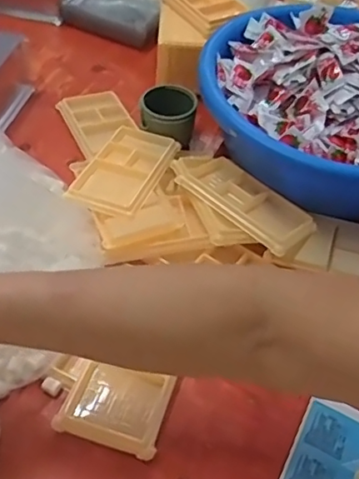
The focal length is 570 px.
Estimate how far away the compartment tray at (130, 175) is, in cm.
62.2
